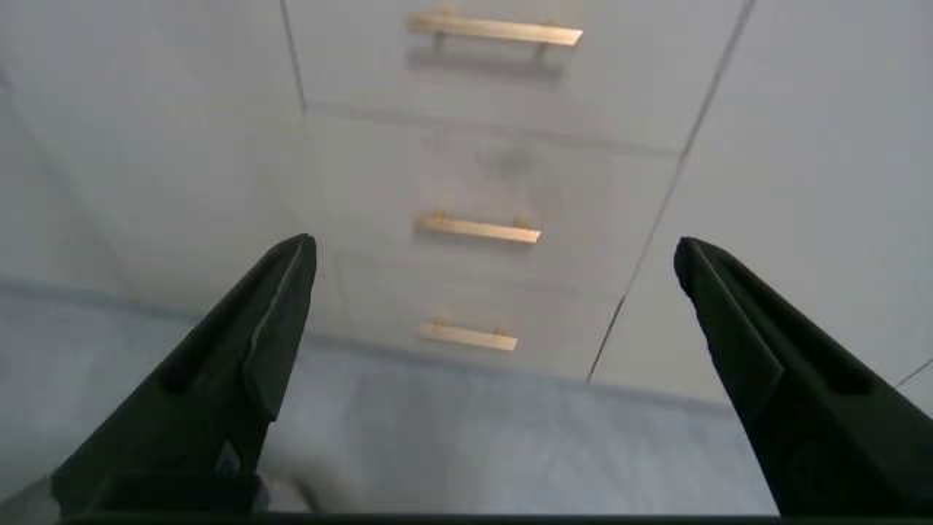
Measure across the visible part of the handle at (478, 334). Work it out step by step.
Actual span ≈ 15.1 cm
Edge pixels: (421, 325), (516, 340)
Apparent span = √((516 - 421)² + (340 - 325)²) = 96 px
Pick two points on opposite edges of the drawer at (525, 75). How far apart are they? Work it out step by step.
Actual span ≈ 38.1 cm
Edge pixels: (302, 75), (712, 75)
Apparent span = 712 - 302 = 410 px
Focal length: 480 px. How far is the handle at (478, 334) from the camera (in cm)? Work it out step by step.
Depth = focal length · actual span / apparent span = 480 · 15.1 / 96 = 75.5 cm
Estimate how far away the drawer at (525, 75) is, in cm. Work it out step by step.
Depth = focal length · actual span / apparent span = 480 · 38.1 / 410 = 44.6 cm
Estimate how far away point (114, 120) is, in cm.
55.4
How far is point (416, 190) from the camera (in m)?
0.562
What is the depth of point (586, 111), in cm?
45.5
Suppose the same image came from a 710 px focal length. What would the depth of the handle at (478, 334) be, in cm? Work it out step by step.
Depth = focal length · actual span / apparent span = 710 · 15.1 / 96 = 111.7 cm
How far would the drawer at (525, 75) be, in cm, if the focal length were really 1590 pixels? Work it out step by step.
Depth = focal length · actual span / apparent span = 1590 · 38.1 / 410 = 147.8 cm
